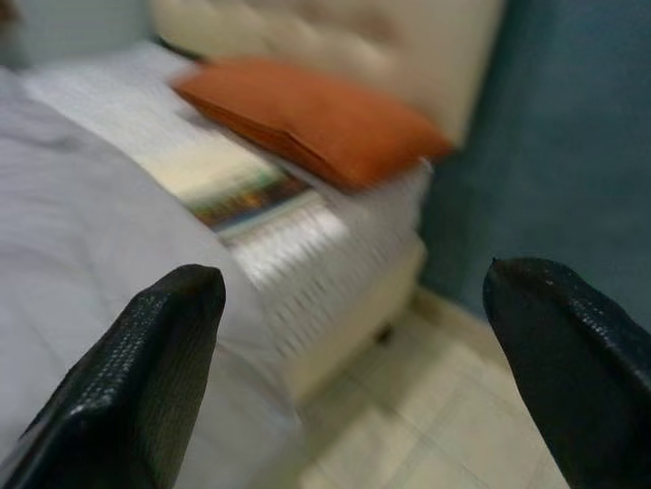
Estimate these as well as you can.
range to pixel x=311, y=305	63.6 cm
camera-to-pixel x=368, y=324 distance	87.3 cm
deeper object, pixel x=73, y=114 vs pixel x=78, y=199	Pixel x=73, y=114
